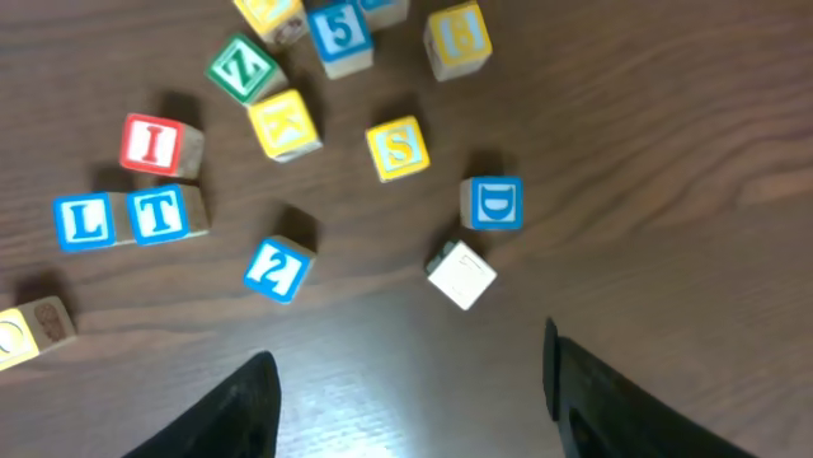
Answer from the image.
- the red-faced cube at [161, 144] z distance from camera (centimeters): 22.9
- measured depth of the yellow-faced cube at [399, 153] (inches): 9.4
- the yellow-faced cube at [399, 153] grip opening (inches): 1.2
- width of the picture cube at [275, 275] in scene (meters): 0.031
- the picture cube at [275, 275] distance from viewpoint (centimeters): 23.8
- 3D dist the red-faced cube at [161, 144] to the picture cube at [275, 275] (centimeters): 9.6
